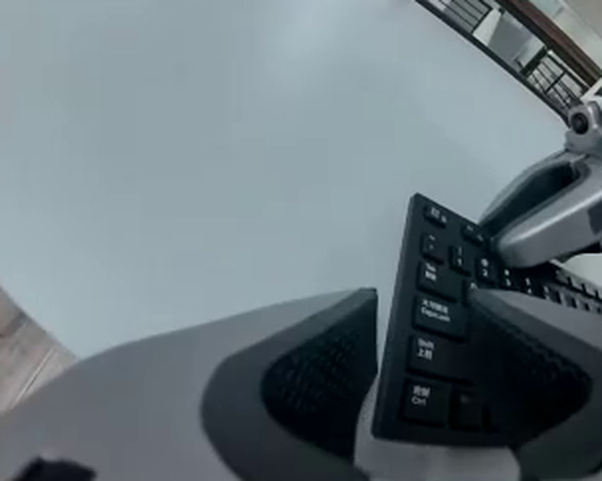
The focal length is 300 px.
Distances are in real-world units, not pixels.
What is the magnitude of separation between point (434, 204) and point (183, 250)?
0.421 feet

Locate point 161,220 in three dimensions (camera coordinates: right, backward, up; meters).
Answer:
(-0.058, -0.131, 0.006)

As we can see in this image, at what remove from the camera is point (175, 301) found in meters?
0.118

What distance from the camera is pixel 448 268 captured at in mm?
137

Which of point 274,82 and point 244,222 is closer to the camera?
point 244,222

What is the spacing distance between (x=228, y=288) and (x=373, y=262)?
6.9 cm

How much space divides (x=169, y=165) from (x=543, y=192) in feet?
0.749

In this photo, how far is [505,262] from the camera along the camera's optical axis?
14.7 cm

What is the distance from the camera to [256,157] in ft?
0.541

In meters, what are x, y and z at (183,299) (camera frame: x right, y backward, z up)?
(-0.043, -0.119, -0.022)

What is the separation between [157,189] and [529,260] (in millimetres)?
189

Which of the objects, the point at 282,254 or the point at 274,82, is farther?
the point at 274,82

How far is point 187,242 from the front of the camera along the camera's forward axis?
0.428 feet

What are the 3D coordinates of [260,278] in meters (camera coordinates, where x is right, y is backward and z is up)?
(-0.017, -0.133, -0.015)

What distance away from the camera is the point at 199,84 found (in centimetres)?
17.7

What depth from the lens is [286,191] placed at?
0.526 feet

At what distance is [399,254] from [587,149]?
5.96 inches

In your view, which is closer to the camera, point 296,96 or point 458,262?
point 458,262

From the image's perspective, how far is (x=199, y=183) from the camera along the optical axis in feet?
0.478

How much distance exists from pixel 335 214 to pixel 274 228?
0.115 ft

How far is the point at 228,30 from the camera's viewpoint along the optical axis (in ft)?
0.719
